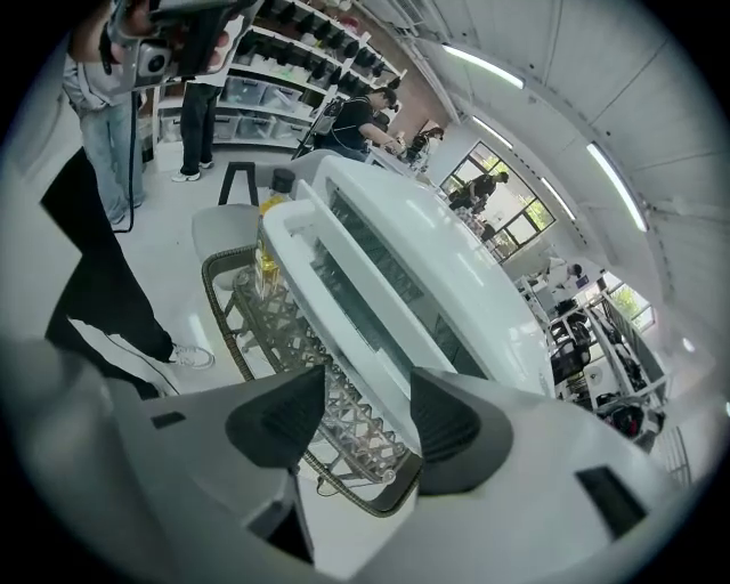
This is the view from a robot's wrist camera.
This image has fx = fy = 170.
Question: what is distance between the spot at (x=299, y=138) and the spot at (x=260, y=323)
(in cm) Roughly is fine. Spell it out.
Answer: Two hundred ninety-five centimetres

Question: how much farther is the spot at (x=293, y=321) compared to the oven @ (x=456, y=286)
(in cm) Roughly is fine. Spell it out.
Answer: Nineteen centimetres

Question: Find the distance between the spot at (x=519, y=338) and the camera. (in cm) Roughly is fine. Spell it out.
Answer: Sixteen centimetres

Question: whats closer to the camera the spot at (x=299, y=138) or the spot at (x=250, y=316)
Answer: The spot at (x=250, y=316)

Question: Need to know how much deeper the spot at (x=260, y=323) is than the spot at (x=427, y=252). (in cm) Roughly is fine. Spell it out.
Answer: Fifteen centimetres

Question: Range to the spot at (x=313, y=350)? (in cm) Roughly is fine. Spell it out.
Answer: Thirty-two centimetres

Question: Checking: how far is the spot at (x=427, y=252) from the oven @ (x=456, y=286)? (in cm) Roughly is fine. Spell it out.
Answer: Four centimetres

